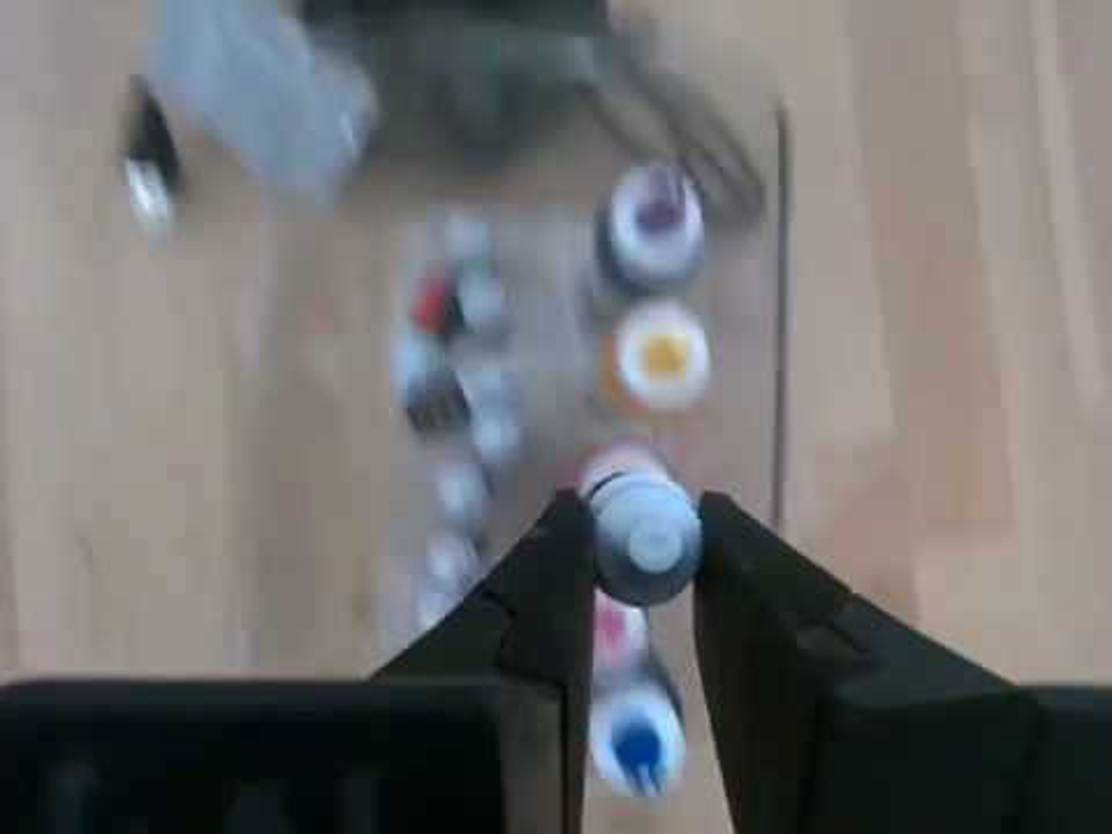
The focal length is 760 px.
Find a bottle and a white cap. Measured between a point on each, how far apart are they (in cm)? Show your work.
Bottle: pixel (654, 369), depth ~ 21.8 cm
White cap: pixel (638, 744), depth ~ 21.2 cm
Difference across the image ~ 10.6 cm
Depth difference = 21.8 - 21.2 = 0.6 cm
Straight-line distance = sqrt(difference across the image**2 + depth difference**2) = sqrt(10.6**2 + 0.6**2) = 10.6 cm
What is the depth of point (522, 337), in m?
0.320
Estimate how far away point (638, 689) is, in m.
0.219
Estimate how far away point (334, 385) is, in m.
0.318
